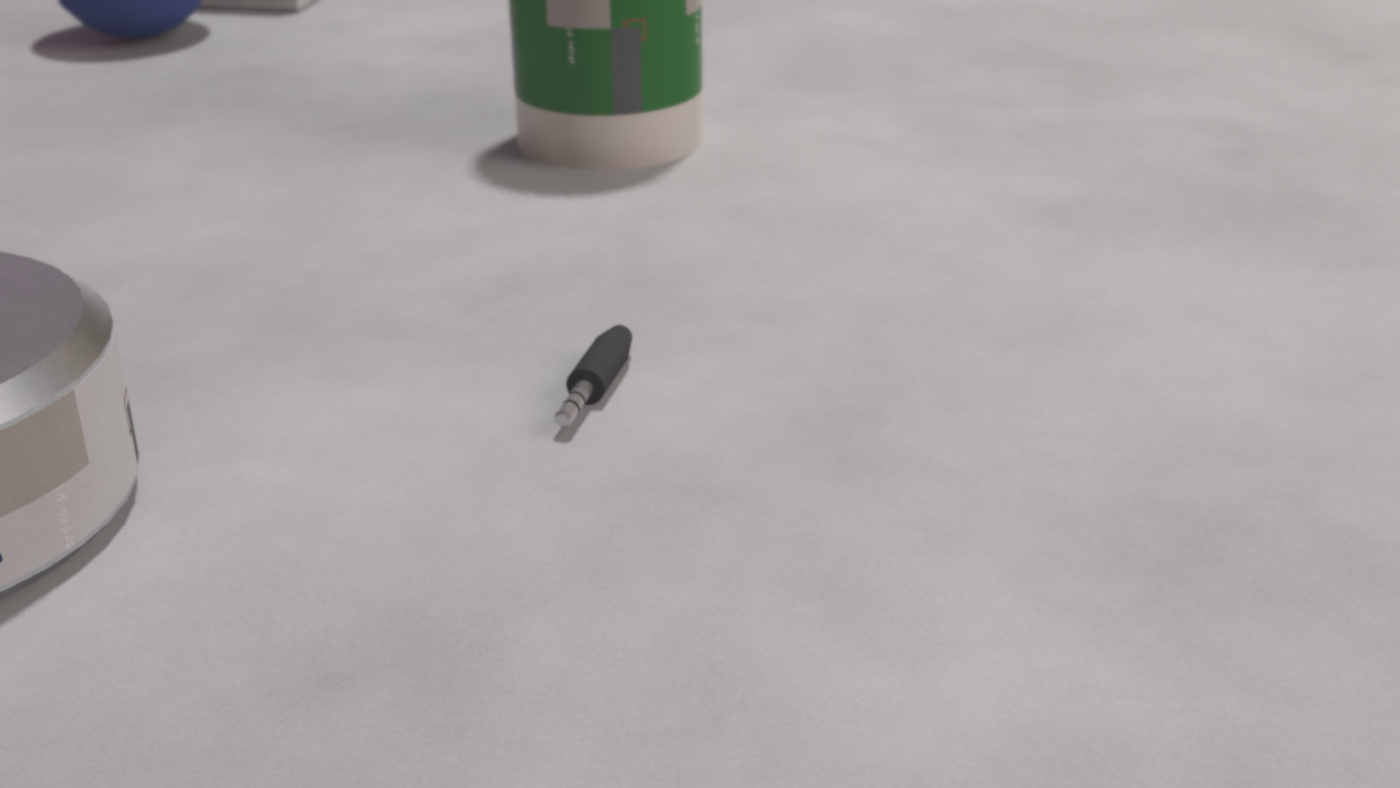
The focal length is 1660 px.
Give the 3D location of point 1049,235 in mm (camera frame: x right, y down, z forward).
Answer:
(84, -38, 397)

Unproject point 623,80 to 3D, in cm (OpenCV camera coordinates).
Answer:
(-2.0, -8.2, 43.2)

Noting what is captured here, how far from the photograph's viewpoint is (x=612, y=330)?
33.5 centimetres

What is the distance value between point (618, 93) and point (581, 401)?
0.14 metres

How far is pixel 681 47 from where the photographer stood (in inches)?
17.24

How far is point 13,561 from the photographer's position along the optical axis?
0.26 metres

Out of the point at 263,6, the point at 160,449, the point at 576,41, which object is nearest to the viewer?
the point at 160,449

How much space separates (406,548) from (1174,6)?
41.5cm

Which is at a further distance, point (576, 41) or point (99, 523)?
point (576, 41)

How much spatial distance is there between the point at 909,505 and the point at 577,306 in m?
0.11

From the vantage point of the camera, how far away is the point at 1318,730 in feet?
0.76

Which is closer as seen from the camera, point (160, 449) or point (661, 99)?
point (160, 449)

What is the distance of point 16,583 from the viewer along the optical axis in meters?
0.26

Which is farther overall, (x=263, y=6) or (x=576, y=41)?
(x=263, y=6)

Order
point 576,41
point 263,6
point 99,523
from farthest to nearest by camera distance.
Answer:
point 263,6 → point 576,41 → point 99,523

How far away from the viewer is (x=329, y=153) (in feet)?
1.50

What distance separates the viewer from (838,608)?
260 mm

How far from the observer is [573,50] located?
0.43m

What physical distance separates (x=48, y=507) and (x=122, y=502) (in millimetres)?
20

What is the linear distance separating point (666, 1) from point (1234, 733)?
26.0cm

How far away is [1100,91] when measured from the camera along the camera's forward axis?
1.642ft

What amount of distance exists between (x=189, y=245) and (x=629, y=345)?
128mm

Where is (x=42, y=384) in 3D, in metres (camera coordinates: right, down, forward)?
(-0.103, -0.001, 0.259)
